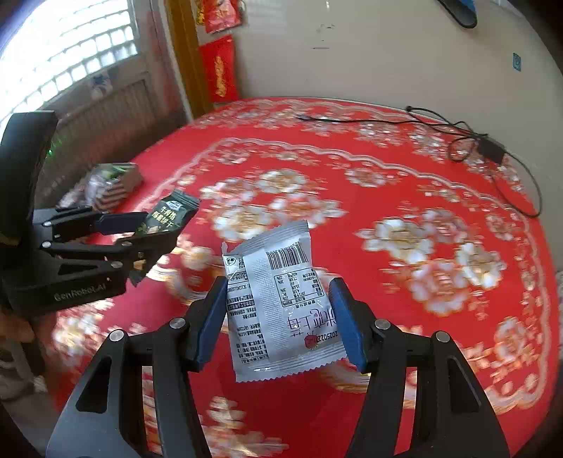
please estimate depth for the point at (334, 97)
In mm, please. about 520 mm
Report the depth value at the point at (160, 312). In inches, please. about 6.4 in
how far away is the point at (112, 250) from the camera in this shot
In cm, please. about 10.6 cm
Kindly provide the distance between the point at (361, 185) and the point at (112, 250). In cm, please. about 25.2 cm
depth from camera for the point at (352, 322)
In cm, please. about 7.6 cm
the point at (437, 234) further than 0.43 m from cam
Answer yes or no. no
